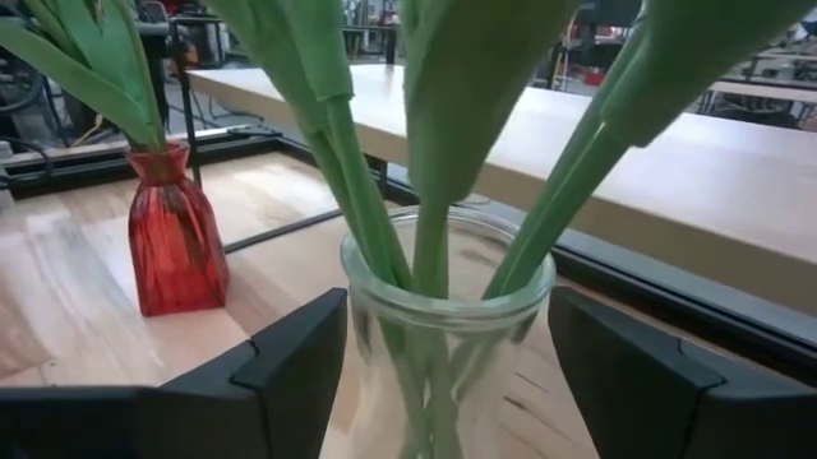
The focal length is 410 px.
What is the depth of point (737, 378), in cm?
6.0
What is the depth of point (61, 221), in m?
0.39
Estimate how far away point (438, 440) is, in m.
0.11
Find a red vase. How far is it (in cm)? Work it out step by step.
Location: (176, 250)
Endpoints: (162, 154), (187, 310)
Size in pixels = √((187 − 162)² + (310 − 154)²) = 158 px
True size ≈ 10.6 cm
Depth = focal length × true size / size in pixels = 410 × 10.6 / 158 = 27.5 cm
